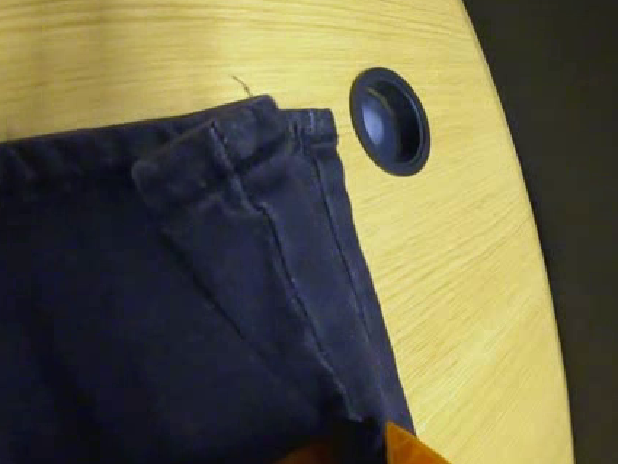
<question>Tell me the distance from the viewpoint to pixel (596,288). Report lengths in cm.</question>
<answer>I'd say 25.1cm.</answer>
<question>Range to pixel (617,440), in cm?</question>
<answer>Roughly 25.8cm.</answer>
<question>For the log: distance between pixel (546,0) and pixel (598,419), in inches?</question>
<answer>The distance is about 13.0in.</answer>
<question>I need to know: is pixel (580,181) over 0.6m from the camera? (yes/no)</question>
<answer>No.</answer>
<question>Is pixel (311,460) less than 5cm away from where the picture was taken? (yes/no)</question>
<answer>No.</answer>
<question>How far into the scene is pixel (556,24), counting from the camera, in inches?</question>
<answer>8.7in.</answer>
